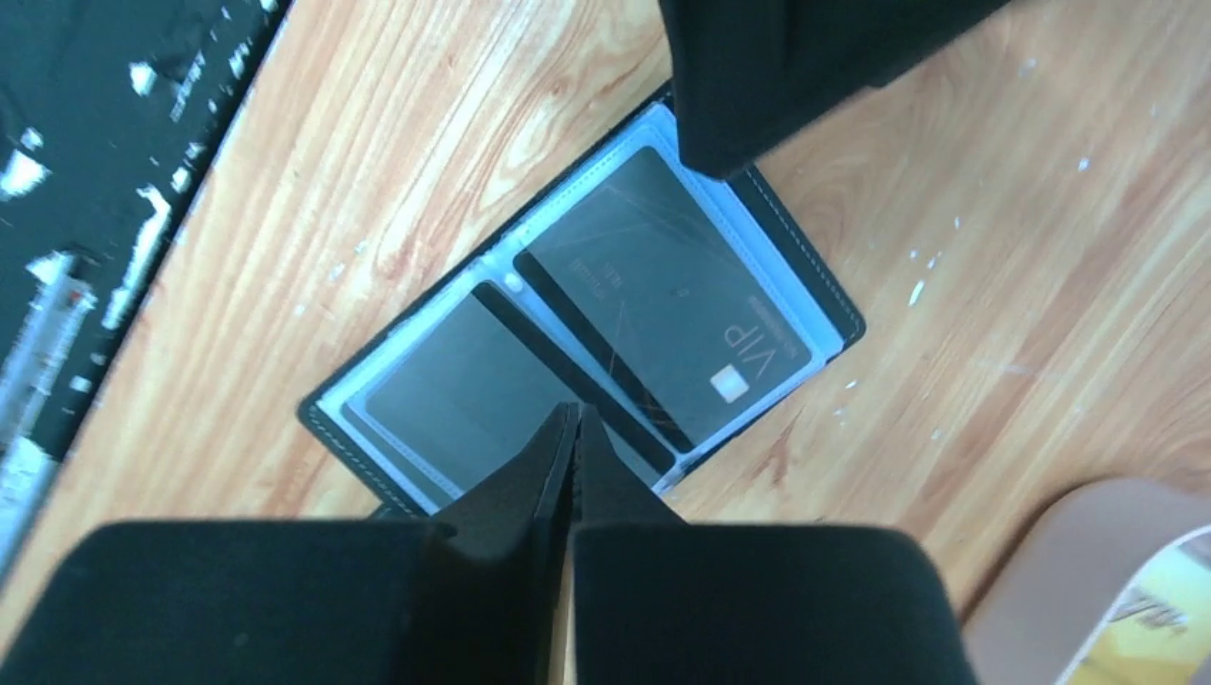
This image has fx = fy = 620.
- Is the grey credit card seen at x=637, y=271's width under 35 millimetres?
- No.
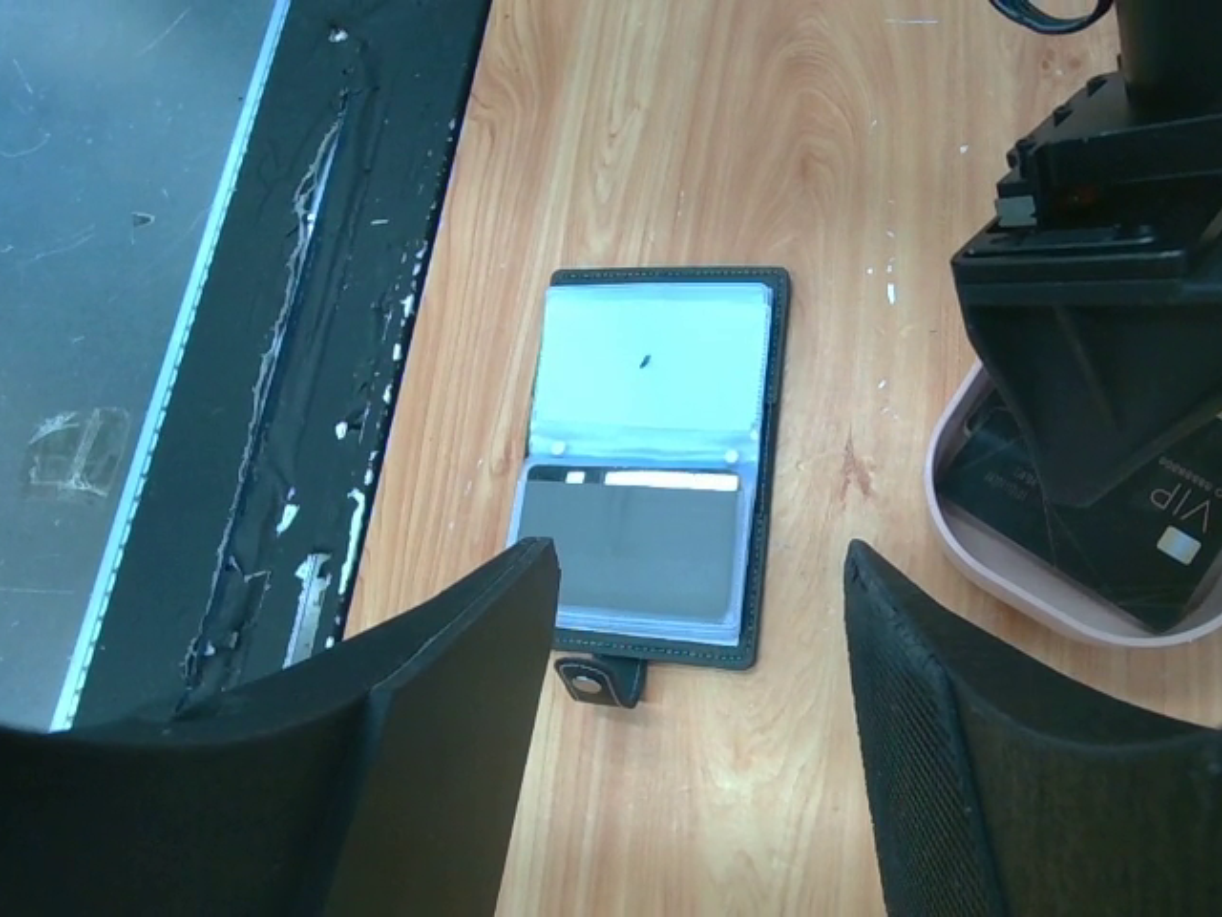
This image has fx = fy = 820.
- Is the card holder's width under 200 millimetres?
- Yes.
